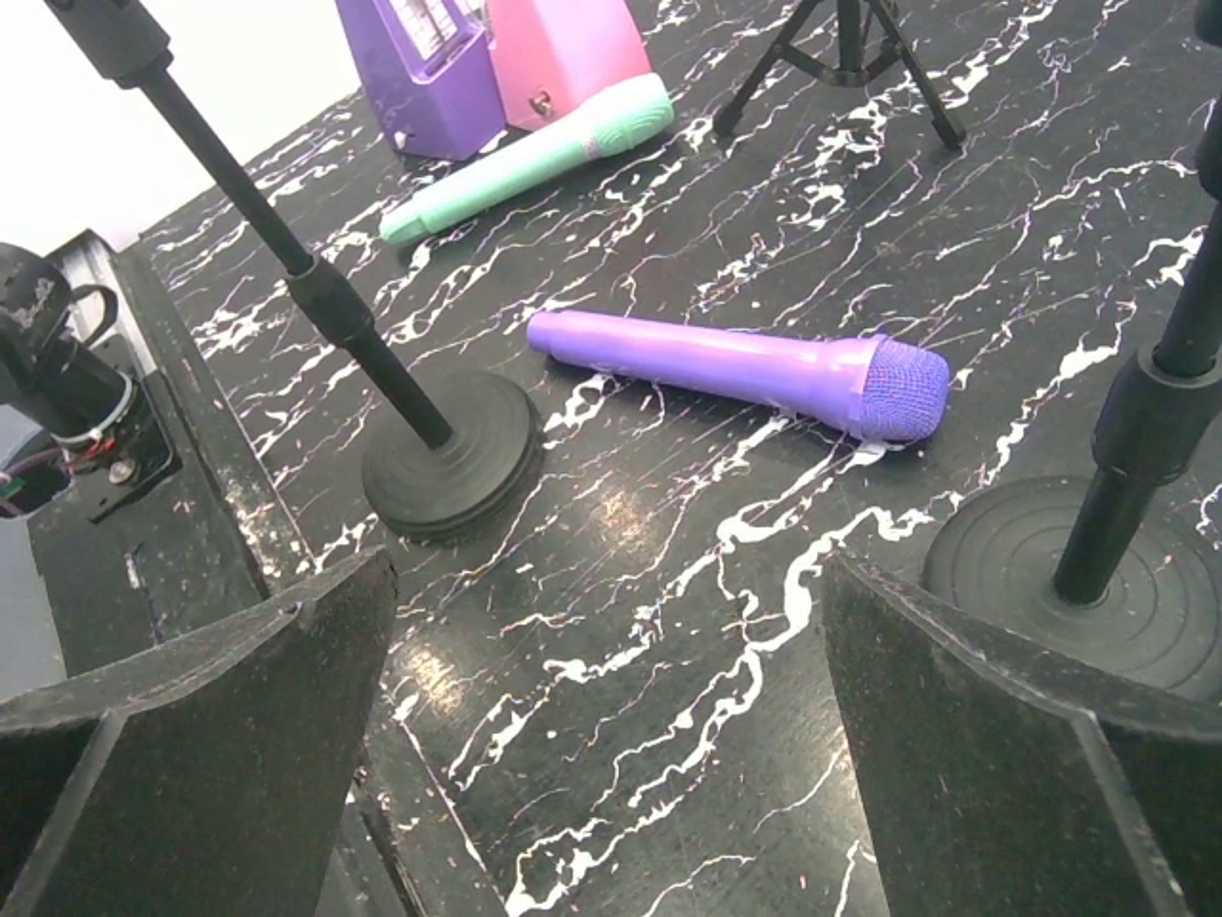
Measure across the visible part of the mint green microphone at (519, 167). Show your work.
Physical span ≈ 23.5 cm
Endpoints: (382, 237), (667, 94)
Span in pixels = √((667 - 382)² + (237 - 94)²) = 319 px
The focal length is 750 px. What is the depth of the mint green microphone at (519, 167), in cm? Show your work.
Depth = focal length · physical span / span in pixels = 750 · 23.5 / 319 = 55.3 cm
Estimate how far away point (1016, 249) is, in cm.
40.6
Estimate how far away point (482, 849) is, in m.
0.311
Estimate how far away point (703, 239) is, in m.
0.483
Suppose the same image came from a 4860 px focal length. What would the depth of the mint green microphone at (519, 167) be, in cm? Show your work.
Depth = focal length · physical span / span in pixels = 4860 · 23.5 / 319 = 358.0 cm
